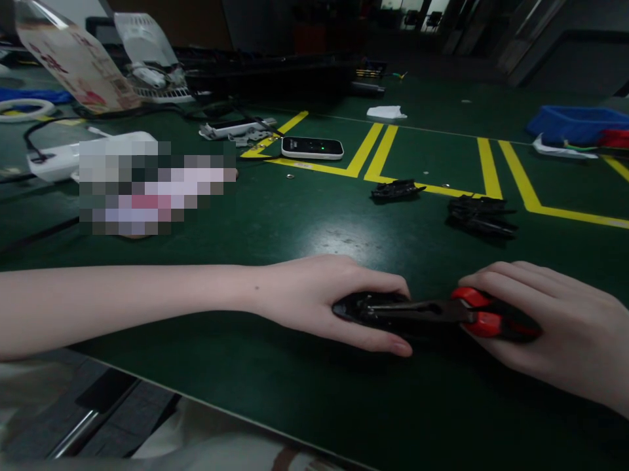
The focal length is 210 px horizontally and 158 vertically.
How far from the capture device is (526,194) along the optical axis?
294mm

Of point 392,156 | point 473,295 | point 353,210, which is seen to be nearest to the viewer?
point 473,295

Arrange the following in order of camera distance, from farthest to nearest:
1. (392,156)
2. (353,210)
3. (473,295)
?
(392,156) > (353,210) > (473,295)

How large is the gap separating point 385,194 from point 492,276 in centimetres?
17.4

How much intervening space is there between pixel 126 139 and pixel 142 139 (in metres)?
0.02

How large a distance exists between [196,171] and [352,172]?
220mm

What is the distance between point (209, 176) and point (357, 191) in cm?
20.4

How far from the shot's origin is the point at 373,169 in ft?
1.07

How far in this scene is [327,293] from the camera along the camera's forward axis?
0.447 feet

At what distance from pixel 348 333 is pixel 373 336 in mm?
15

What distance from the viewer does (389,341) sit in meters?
0.13

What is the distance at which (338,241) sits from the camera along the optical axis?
22.8 cm

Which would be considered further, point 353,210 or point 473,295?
point 353,210

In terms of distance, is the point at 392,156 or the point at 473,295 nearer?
the point at 473,295

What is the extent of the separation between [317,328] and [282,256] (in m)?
0.10

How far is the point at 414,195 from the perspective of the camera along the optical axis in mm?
279

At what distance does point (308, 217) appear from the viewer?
252 mm

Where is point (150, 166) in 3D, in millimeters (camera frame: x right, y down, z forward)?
(-273, -155, 352)

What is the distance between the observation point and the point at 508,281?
13.3 cm

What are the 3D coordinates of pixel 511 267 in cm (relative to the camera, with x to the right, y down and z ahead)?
(14.1, 3.0, 14.9)

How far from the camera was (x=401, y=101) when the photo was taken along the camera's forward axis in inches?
21.85

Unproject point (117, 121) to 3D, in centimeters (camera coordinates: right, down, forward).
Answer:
(-39.2, -30.4, 42.0)
